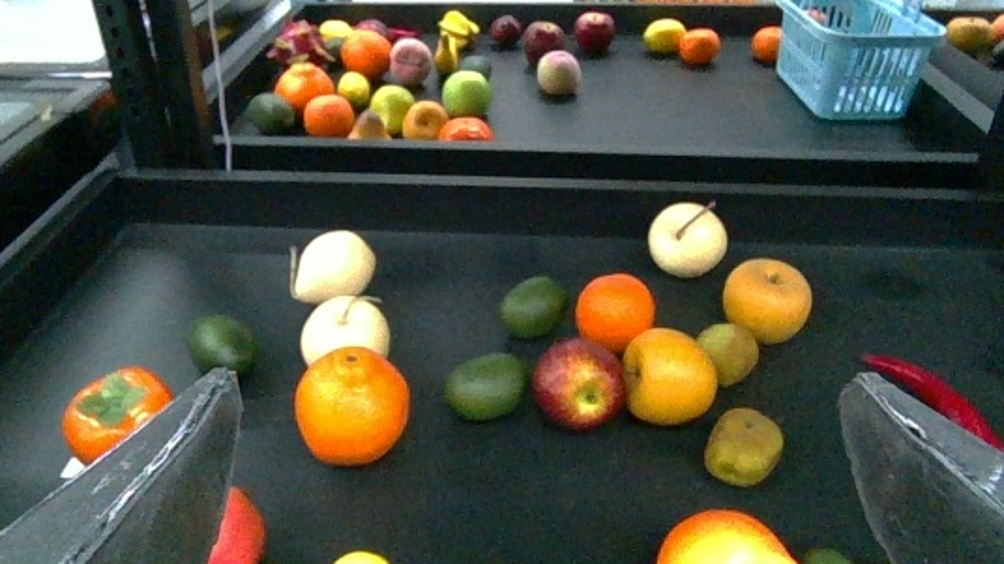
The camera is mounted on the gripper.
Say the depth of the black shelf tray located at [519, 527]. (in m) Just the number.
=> 0.598
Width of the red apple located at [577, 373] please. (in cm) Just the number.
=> 8.3
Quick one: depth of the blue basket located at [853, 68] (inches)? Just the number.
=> 54.0
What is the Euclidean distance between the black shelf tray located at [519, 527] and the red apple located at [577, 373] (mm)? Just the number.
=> 144
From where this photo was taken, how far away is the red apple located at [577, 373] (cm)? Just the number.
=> 67.1
